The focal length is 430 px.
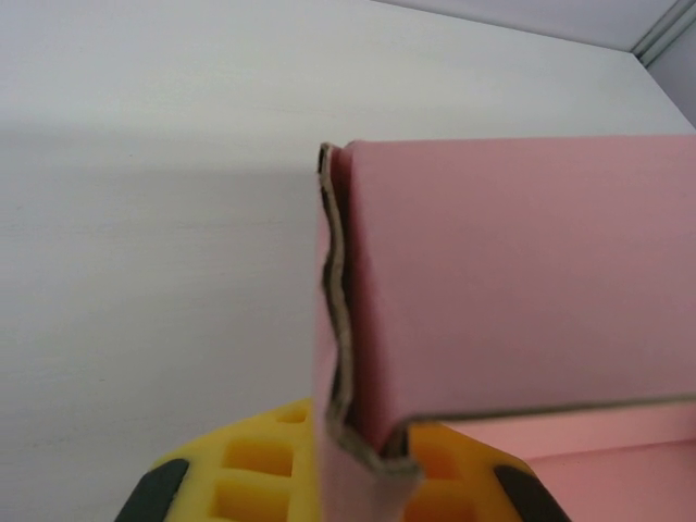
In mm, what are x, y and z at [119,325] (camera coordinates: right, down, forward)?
(-106, 30, 200)

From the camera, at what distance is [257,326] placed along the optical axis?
222 millimetres

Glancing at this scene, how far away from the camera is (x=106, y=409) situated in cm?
18.1

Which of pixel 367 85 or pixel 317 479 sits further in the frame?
pixel 367 85

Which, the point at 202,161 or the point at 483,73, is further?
the point at 483,73

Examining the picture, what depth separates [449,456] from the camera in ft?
0.219

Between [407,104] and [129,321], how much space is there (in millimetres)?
274

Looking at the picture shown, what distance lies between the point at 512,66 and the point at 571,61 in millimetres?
113

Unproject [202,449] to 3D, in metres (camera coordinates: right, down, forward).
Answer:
(-0.023, 0.030, 0.068)

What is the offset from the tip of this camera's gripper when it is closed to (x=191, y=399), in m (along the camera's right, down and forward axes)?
(-0.072, 0.029, 0.101)

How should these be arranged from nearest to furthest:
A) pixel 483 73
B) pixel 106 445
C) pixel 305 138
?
pixel 106 445 → pixel 305 138 → pixel 483 73

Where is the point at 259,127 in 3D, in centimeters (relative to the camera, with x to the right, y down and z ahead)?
(-5.9, -9.2, 29.3)

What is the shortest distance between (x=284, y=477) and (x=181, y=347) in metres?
0.160

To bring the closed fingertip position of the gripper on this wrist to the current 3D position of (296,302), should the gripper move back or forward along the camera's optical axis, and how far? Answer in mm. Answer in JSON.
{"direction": "forward", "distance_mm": 143}

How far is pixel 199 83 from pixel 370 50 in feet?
0.545

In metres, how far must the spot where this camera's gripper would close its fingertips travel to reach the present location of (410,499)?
0.036

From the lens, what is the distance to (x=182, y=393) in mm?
194

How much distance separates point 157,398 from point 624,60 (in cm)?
68.3

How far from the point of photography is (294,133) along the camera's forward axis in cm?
30.1

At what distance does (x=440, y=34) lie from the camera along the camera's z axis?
44.2cm

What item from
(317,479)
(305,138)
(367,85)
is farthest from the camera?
(367,85)

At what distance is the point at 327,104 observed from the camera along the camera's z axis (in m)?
0.328

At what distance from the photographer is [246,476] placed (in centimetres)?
6.0

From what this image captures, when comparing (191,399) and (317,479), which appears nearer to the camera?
(317,479)

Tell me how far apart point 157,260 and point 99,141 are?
0.086m

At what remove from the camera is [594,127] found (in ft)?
1.469

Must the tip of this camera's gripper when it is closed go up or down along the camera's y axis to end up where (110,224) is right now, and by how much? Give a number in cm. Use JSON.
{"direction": "up", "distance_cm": 5.4}
